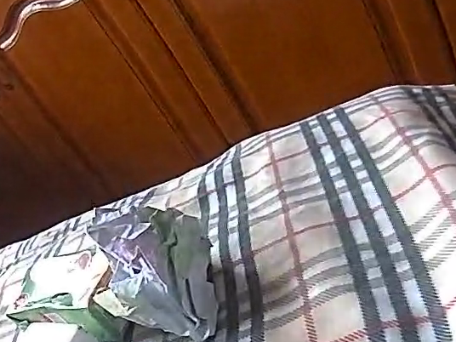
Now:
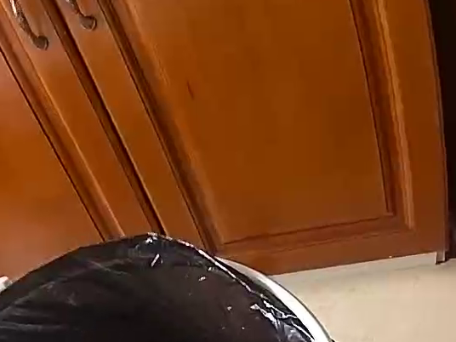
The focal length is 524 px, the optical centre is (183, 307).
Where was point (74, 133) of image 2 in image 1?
[395, 13]
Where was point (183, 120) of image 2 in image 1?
out of view
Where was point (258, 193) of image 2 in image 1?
out of view
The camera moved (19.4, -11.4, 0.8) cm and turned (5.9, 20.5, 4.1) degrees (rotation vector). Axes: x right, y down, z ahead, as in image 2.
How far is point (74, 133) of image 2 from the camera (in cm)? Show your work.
Match in image 1: (395, 13)
Lens distortion: too large to triangulate
Depth ≈ 72.6 cm
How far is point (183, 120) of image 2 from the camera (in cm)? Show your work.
Match in image 1: out of view, so can't triangulate
Depth ≈ 69.5 cm
